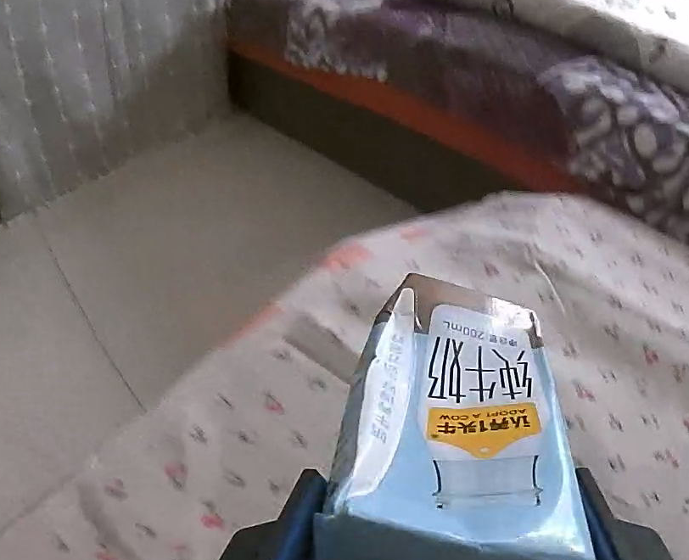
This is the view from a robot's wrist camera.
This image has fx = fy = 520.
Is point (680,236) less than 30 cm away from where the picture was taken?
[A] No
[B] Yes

[A] No

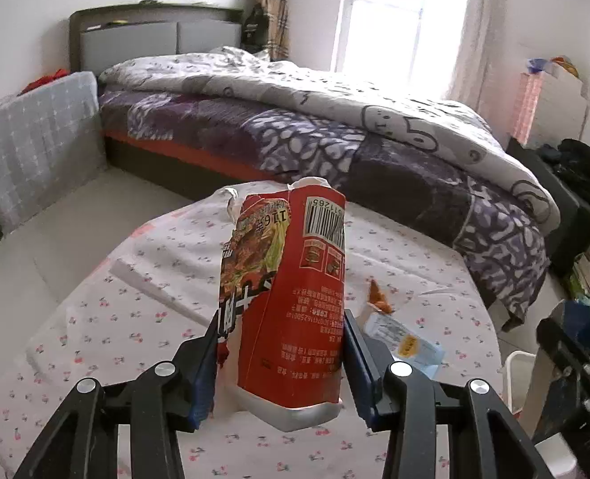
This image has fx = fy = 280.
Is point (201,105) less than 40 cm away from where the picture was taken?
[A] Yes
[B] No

[B] No

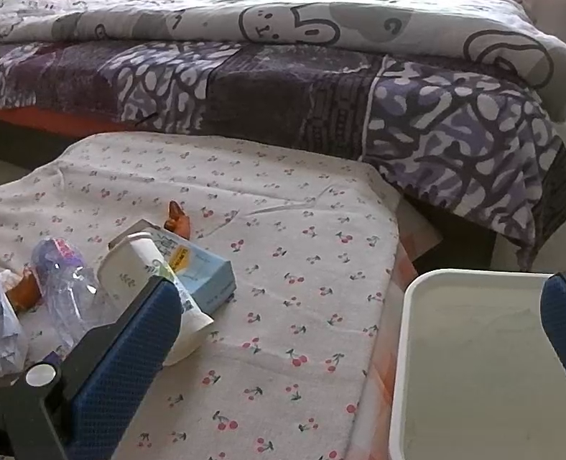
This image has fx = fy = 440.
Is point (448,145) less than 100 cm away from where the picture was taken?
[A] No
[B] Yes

[B] Yes

